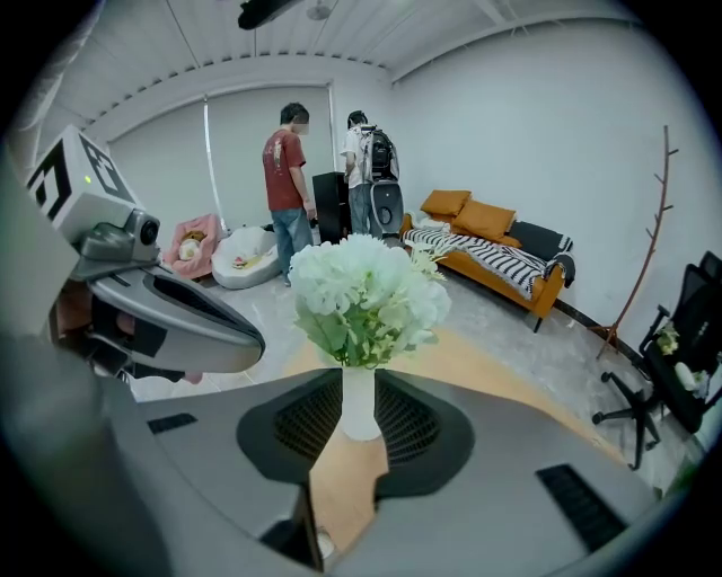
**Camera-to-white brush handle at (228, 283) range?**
Not in frame

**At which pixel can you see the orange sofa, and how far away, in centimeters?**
(511, 293), 99 centimeters

